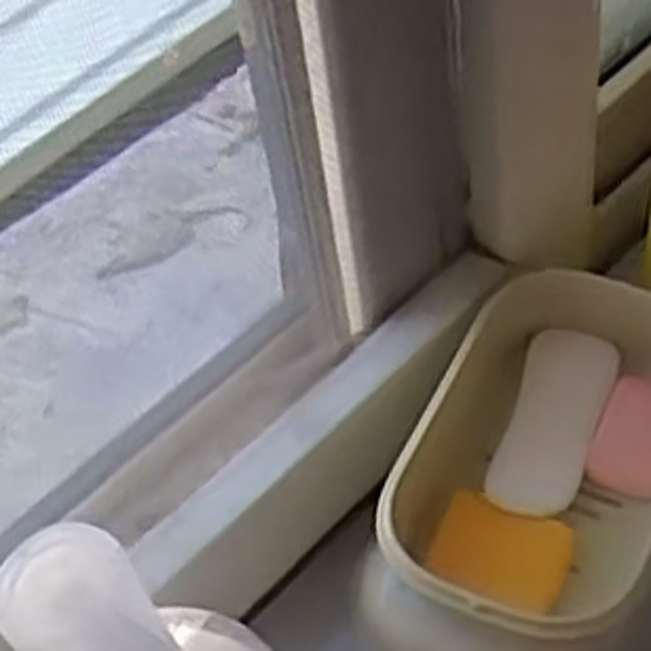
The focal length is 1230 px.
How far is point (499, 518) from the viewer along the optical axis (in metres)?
0.42

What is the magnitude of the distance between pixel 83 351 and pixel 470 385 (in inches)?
8.54

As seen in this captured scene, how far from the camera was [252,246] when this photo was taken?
23.49 inches

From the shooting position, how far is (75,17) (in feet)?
2.63

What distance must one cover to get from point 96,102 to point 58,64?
4.9 centimetres

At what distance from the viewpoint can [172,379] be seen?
0.55 metres

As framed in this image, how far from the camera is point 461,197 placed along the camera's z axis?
46.0 centimetres

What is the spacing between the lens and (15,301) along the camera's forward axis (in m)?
0.61

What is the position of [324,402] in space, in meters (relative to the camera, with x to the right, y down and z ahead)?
(0.000, 0.027, 0.430)

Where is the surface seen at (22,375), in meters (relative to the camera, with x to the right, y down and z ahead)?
(-0.138, 0.023, 0.576)

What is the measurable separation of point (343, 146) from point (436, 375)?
10.2 cm

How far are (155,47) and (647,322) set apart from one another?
42.0cm

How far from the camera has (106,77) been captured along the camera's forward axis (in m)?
0.77

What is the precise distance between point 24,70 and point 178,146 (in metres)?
0.17

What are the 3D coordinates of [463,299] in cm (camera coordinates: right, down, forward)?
(5.1, -1.0, 44.6)

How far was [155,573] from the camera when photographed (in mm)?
400

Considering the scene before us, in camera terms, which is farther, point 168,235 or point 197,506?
point 168,235

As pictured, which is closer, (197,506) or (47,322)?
(197,506)

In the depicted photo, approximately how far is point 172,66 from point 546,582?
447mm

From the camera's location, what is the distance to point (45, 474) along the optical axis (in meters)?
0.53
